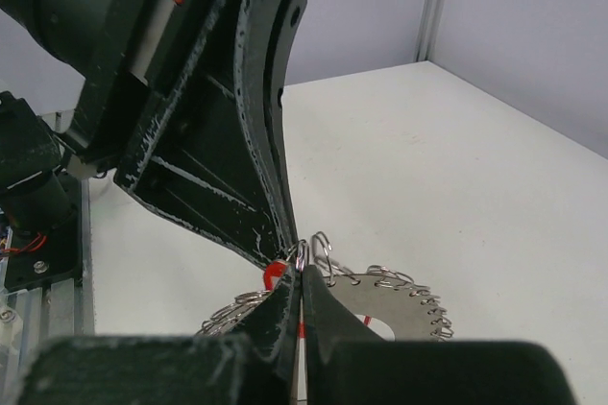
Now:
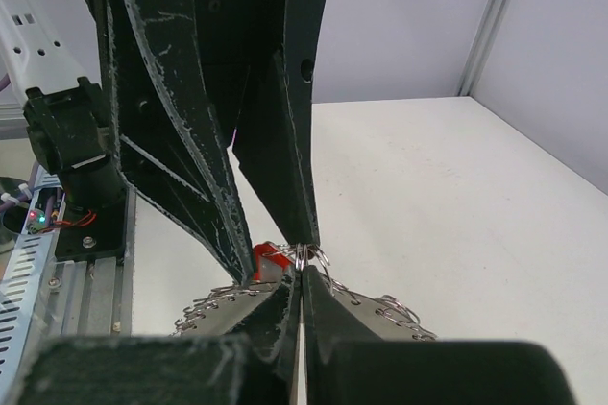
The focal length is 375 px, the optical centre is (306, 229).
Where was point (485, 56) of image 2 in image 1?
[438, 17]
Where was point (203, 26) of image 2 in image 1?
moved
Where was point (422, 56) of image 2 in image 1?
[374, 25]
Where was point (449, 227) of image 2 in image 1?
[420, 196]
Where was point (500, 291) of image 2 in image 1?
[480, 253]
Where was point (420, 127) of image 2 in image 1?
[380, 98]
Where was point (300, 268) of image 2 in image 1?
on the gripper
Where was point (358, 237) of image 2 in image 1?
[328, 219]
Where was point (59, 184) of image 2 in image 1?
[0, 211]
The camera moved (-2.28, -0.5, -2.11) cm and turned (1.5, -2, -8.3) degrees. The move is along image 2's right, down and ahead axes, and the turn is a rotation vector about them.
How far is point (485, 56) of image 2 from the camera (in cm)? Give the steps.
Match in image 1: (438, 17)
Lens distortion: small
Without the rotation = (438, 17) rotated by (-1.5, 2, 8.3) degrees = (480, 49)
Disparity in y = 49 − 56 = -7 px, too small to triangulate
Depth ≈ 81.8 cm
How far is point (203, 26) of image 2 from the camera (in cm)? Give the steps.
Match in image 1: it moved, so can't triangulate
Depth ≈ 13.6 cm
